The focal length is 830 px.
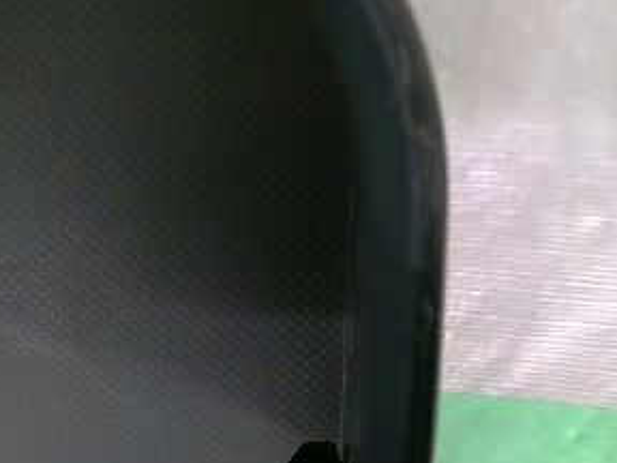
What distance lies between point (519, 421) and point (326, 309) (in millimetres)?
53

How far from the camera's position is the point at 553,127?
0.155m

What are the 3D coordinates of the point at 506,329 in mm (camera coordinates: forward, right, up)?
(161, 38, -19)

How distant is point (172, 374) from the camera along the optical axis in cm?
14.4

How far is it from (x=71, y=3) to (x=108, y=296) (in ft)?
0.158

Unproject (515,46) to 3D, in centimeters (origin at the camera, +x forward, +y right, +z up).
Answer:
(15.3, 3.7, 3.2)

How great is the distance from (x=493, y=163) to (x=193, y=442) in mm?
75

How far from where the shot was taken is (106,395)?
147 mm

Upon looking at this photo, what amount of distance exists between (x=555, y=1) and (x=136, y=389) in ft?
0.330

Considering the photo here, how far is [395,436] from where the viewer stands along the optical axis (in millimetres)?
72

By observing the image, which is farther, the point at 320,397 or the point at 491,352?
the point at 491,352

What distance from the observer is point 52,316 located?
0.145 m

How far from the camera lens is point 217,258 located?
13.9 centimetres

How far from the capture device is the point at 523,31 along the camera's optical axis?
0.153m

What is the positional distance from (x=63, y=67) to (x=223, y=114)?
0.027m

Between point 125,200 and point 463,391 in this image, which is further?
point 463,391

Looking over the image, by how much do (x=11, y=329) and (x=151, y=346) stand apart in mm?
26

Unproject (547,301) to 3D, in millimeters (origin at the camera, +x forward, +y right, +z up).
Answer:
(160, 45, -14)

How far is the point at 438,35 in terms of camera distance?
0.508ft

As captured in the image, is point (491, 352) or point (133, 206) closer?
point (133, 206)

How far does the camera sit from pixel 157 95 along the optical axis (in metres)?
0.135
